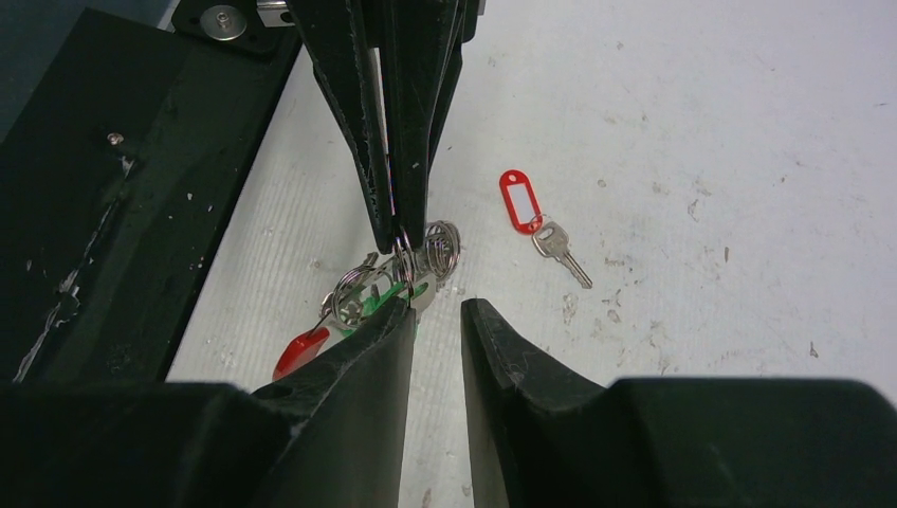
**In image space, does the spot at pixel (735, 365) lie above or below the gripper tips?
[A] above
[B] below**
[B] below

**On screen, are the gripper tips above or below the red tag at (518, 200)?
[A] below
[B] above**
[A] below

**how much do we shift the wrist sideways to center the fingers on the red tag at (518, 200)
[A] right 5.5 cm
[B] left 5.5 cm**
[A] right 5.5 cm

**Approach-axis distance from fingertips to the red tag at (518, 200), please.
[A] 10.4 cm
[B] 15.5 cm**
[B] 15.5 cm

